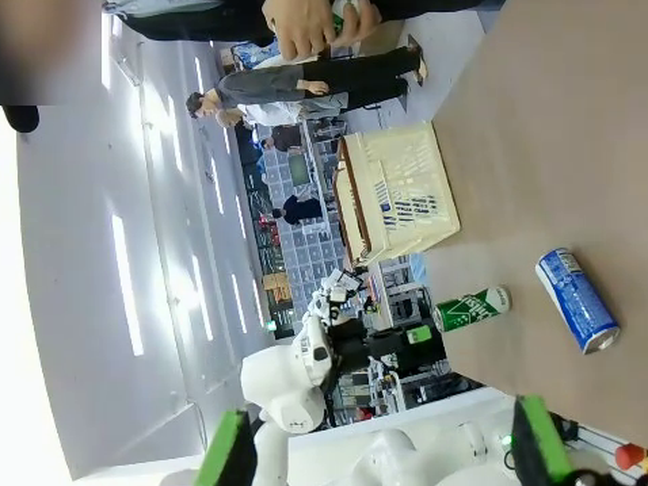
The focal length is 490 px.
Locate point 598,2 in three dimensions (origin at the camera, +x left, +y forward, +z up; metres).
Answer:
(-0.278, 0.407, 0.251)

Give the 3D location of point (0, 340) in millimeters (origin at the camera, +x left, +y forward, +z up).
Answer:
(2035, 2589, -587)

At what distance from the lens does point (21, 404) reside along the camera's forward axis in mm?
2522

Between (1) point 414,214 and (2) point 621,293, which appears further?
(1) point 414,214

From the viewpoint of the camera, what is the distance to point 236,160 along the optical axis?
6.205 m

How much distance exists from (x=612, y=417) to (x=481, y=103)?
0.572 m

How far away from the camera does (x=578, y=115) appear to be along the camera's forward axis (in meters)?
0.525

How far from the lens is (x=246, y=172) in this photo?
6153 millimetres

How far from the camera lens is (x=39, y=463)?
245.5 cm

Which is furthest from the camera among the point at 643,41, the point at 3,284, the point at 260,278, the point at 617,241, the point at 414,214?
the point at 260,278

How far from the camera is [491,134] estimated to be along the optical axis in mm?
836

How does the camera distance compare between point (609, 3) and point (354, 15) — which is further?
point (354, 15)

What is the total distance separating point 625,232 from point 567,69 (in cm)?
20.5

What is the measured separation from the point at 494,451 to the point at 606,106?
0.949 meters

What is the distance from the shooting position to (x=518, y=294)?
88.7cm

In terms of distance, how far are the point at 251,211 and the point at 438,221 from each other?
5.203 meters

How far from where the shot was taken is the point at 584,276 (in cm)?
55.1

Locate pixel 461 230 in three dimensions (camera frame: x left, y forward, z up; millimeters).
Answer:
(-325, 1135, 31)

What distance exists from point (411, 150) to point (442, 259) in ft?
1.272

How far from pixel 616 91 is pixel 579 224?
0.211 meters

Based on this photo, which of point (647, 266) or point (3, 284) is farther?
point (3, 284)

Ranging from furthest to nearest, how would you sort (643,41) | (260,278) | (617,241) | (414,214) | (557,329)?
(260,278) > (414,214) > (557,329) > (617,241) > (643,41)

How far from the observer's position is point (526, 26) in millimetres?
582
